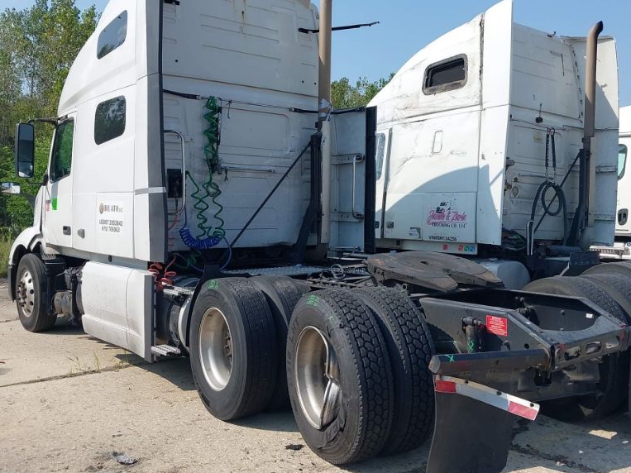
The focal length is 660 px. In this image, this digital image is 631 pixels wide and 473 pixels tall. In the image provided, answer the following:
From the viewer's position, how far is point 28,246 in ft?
28.5

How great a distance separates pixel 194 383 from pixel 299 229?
75.6 inches

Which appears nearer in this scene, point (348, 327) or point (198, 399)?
point (348, 327)

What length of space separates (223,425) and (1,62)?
38.5 m

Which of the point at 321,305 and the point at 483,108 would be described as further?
the point at 483,108

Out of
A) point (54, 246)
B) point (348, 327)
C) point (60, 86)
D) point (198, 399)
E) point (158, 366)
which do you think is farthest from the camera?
point (60, 86)

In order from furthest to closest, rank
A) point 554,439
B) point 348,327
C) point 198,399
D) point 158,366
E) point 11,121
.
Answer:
point 11,121 → point 158,366 → point 198,399 → point 554,439 → point 348,327

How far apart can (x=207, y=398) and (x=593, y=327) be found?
288 centimetres

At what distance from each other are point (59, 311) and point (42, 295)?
403mm

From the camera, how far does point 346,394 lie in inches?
150

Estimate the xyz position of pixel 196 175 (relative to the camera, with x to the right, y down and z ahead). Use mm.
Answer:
(-1121, -574, 6188)

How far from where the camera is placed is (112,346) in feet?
25.5

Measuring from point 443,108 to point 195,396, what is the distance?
468cm

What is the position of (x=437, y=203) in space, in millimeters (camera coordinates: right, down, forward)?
(1532, -412, 8215)

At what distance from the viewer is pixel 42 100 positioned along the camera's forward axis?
34.6 metres

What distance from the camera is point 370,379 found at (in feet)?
12.2

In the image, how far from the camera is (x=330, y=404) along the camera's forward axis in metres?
4.10

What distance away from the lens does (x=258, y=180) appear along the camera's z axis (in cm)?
655

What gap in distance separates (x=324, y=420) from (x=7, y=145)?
118ft

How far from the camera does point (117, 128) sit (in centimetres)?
634

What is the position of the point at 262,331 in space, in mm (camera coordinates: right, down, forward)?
(-378, 678, 4723)

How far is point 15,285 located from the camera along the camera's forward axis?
8.84m

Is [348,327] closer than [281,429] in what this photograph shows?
Yes
